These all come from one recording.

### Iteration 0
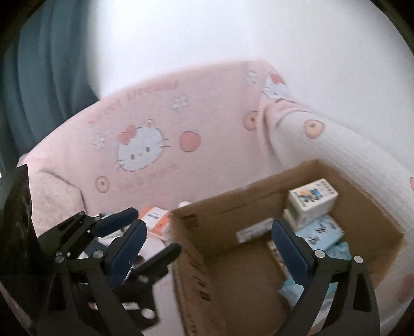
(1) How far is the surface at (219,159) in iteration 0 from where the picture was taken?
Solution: 50.2 centimetres.
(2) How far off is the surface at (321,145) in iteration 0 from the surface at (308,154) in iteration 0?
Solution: 4.7 centimetres.

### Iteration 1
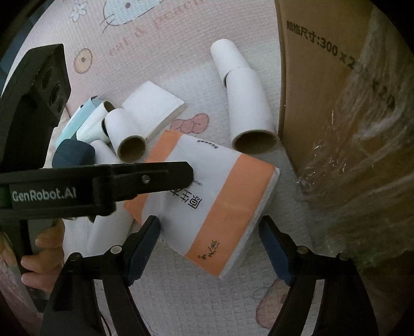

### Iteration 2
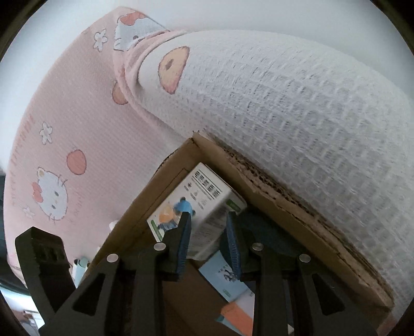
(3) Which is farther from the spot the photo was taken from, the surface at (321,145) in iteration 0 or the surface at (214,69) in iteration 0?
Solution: The surface at (214,69) in iteration 0.
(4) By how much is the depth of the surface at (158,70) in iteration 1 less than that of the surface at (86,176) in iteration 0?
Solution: 24.6 centimetres.

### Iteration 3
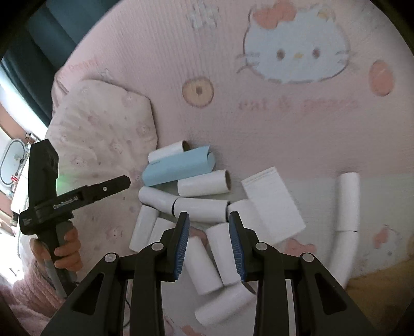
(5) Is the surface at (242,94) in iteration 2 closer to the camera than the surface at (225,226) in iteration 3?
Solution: Yes.
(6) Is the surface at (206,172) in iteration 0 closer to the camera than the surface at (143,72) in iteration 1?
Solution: No.
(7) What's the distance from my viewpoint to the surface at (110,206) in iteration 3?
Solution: 32.6 centimetres.
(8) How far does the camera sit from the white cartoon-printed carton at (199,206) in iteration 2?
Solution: 12.6 centimetres.
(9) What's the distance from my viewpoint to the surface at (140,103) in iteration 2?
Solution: 23.9 centimetres.
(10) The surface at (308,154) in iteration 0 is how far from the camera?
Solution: 33.7 centimetres.
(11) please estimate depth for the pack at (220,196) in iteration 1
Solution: 11.3 centimetres.
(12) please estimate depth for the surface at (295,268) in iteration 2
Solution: 6.1 centimetres.
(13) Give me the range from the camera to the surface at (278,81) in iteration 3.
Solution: 19.6 centimetres.
